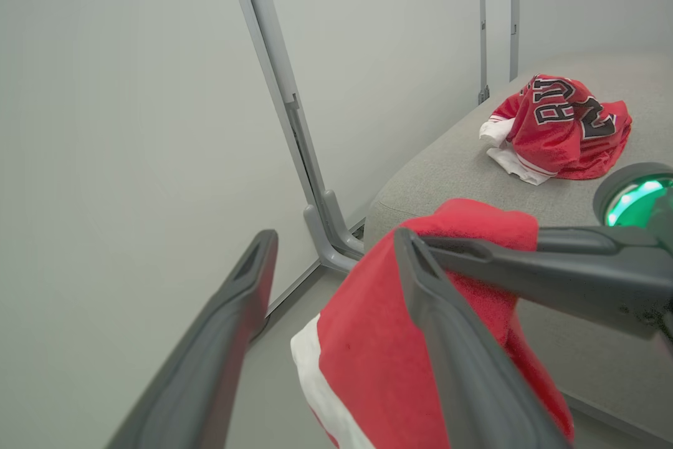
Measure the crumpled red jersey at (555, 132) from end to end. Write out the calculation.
True span ≈ 17.9 cm
Endpoints: (498, 106), (616, 161)
Apparent span = √((616 − 498)² + (161 − 106)²) = 130 px
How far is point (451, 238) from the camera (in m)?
0.118
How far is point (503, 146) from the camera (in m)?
0.461
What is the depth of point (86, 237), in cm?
44.5
